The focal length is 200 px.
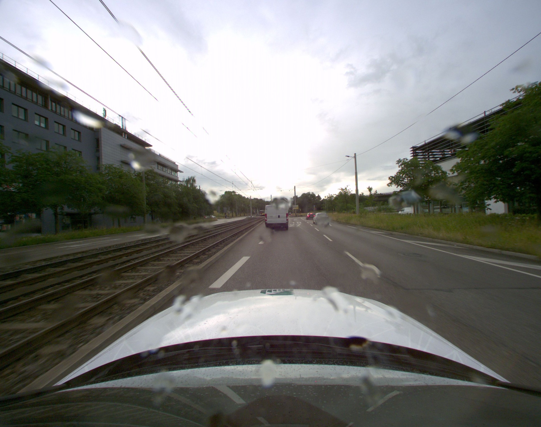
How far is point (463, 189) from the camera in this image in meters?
11.9

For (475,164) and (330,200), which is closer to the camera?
(475,164)

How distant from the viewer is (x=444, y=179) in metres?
17.9

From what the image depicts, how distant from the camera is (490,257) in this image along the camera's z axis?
611cm

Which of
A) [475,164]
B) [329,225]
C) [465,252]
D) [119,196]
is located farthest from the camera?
[119,196]

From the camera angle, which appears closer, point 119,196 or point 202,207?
point 119,196

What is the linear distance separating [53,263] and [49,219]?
3563cm

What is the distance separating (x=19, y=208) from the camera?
1868cm

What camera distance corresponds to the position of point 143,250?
929 cm

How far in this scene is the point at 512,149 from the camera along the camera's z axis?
906 centimetres

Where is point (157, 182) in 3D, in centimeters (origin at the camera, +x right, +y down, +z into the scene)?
(-2264, -560, 3917)

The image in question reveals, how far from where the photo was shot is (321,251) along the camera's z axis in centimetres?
731

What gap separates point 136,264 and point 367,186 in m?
30.2

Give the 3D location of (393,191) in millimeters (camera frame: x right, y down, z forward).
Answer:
(12122, -2131, 20627)

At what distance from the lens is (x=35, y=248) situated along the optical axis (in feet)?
42.6

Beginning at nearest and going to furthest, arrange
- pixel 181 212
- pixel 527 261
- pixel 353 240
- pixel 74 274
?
pixel 74 274, pixel 527 261, pixel 353 240, pixel 181 212

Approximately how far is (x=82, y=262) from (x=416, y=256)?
10721 millimetres

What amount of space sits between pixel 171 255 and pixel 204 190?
61463mm

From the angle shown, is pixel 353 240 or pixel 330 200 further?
pixel 330 200

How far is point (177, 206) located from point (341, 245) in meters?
43.8

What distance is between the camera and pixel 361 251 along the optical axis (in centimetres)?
726

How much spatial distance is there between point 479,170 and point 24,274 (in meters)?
19.0

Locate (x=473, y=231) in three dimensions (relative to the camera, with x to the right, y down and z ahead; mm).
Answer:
(8981, 844, 9148)
